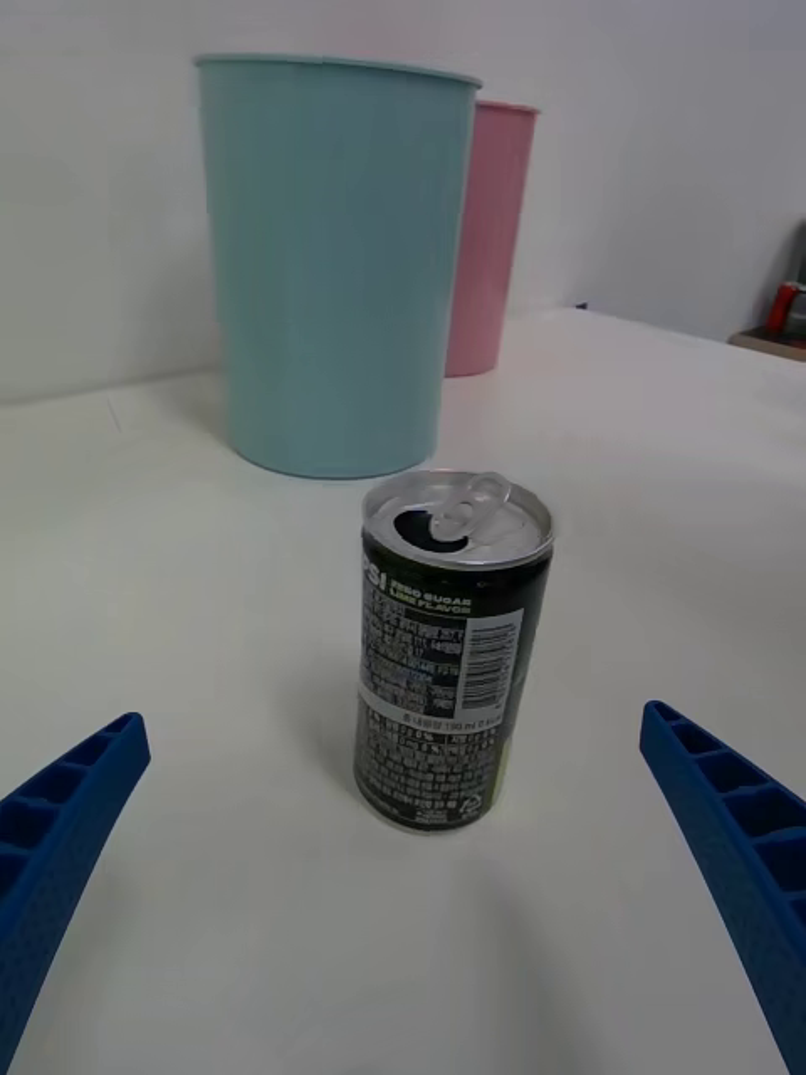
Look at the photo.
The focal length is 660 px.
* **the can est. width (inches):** 1.9
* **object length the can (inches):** 4.4
